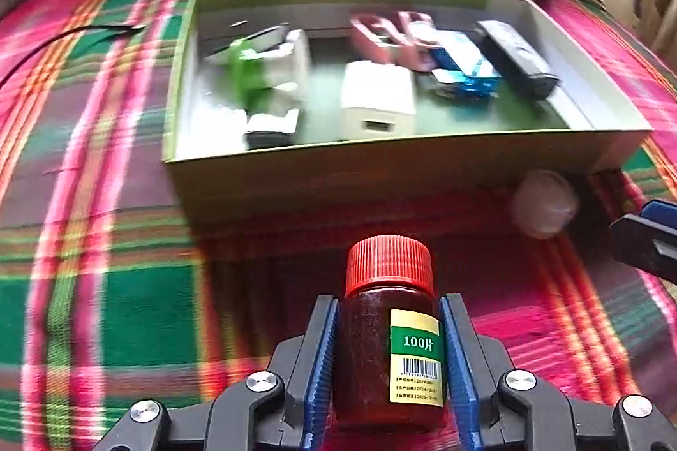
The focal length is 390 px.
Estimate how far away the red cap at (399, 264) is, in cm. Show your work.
True span ≈ 2.5 cm
Opposite edges: (347, 265), (431, 264)
Span in the image = √((431 - 347)² + (265 - 264)²) = 84 px
Depth = focal length · true span / span in the image = 390 · 2.5 / 84 = 11.6 cm
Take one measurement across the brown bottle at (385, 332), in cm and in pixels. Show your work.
True span ≈ 2.8 cm
Opposite edges: (337, 332), (441, 332)
Span in the image = 441 - 337 = 104 px
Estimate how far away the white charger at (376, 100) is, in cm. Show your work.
True span ≈ 3.4 cm
Opposite edges: (341, 100), (415, 100)
Span in the image = 415 - 341 = 74 px
Depth = focal length · true span / span in the image = 390 · 3.4 / 74 = 17.9 cm
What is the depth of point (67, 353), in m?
0.097
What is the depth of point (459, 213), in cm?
16.7
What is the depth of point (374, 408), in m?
0.086
